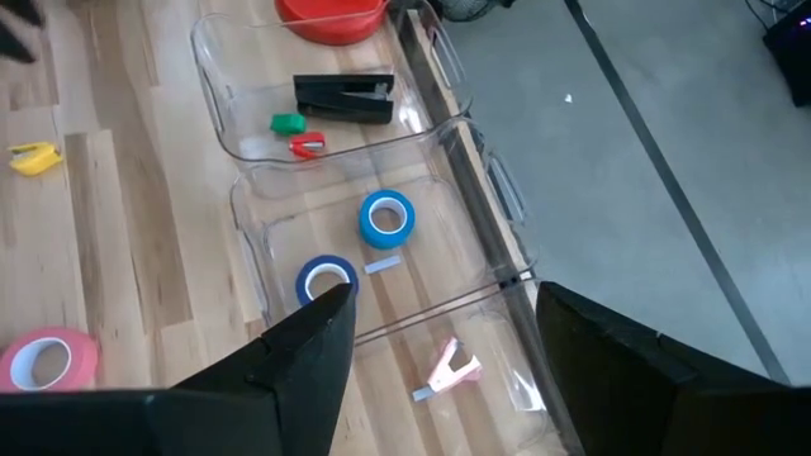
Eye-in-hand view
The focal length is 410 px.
The black stapler near <342, 94> sits on which side of the fingers, left or right?
Left
Is the gap between the fingertips and the pink stapler remover near <445, 376> smaller than 70 centimetres? Yes or no?
Yes
Estimate how far from the lens the black stapler near <342, 94> is. In centimetres, please. Roughly is fine.
49 centimetres
